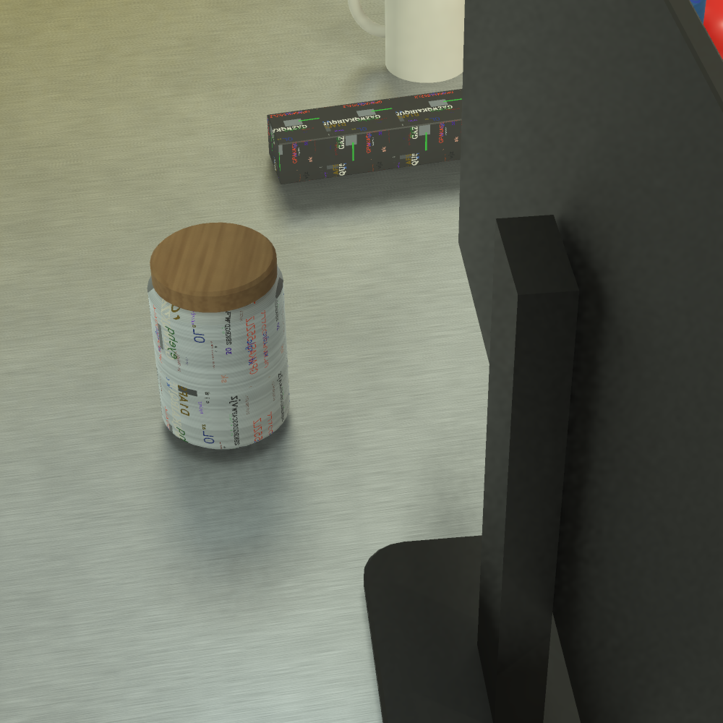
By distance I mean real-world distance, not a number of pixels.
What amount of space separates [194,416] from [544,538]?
1.004ft

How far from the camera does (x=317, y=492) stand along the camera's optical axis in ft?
3.26

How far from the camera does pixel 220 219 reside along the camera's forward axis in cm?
121.9

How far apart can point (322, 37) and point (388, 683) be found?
72.1 cm

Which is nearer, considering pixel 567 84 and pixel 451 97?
pixel 567 84

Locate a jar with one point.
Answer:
(219, 335)

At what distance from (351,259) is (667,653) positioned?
633mm

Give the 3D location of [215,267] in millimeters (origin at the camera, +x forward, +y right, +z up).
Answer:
(965, -84, 54)

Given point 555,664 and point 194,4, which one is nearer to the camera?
point 555,664

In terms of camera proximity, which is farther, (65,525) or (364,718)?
(65,525)

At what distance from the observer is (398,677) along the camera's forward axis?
869 mm

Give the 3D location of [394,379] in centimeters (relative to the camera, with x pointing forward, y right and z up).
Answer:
(107.4, 2.1, -1.1)

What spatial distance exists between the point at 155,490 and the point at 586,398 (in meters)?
0.38

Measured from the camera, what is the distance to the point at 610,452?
646mm

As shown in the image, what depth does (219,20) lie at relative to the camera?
4.787 feet

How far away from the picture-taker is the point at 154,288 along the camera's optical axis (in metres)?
0.97

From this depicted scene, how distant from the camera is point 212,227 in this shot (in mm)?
998

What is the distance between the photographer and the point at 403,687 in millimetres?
864
